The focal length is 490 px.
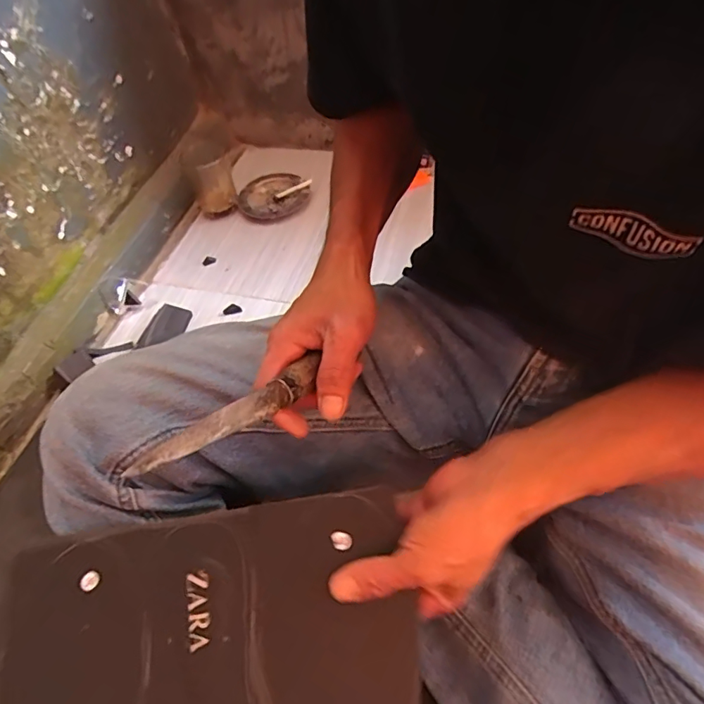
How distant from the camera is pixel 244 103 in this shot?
0.866 meters

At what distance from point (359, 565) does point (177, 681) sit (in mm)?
134

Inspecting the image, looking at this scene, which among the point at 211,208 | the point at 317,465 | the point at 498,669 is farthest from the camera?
the point at 211,208

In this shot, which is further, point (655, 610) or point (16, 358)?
point (16, 358)

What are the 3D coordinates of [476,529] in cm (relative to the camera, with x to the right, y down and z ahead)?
(7.0, 10.0, 27.9)

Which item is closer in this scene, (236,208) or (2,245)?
(2,245)

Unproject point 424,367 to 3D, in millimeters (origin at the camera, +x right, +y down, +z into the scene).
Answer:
(60, 13, 412)

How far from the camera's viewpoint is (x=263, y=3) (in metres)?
0.720

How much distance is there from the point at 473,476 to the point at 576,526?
112 millimetres

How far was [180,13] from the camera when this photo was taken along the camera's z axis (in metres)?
0.754

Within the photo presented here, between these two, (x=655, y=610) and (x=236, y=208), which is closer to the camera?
(x=655, y=610)

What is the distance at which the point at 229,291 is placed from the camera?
69.3cm

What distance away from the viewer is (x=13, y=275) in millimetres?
594

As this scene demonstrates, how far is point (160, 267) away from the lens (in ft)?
2.427

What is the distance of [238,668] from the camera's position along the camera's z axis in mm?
303

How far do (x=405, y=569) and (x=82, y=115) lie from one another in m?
0.696

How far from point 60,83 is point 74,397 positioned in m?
0.478

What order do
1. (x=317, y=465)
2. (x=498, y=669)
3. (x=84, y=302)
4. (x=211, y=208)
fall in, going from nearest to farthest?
(x=498, y=669) → (x=317, y=465) → (x=84, y=302) → (x=211, y=208)

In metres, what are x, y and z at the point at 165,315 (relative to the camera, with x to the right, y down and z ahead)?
(-0.249, -0.049, 0.655)

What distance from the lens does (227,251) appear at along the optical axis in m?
0.754

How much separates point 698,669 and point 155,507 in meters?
0.355

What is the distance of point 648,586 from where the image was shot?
0.313m

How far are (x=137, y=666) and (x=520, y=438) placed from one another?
0.280 meters
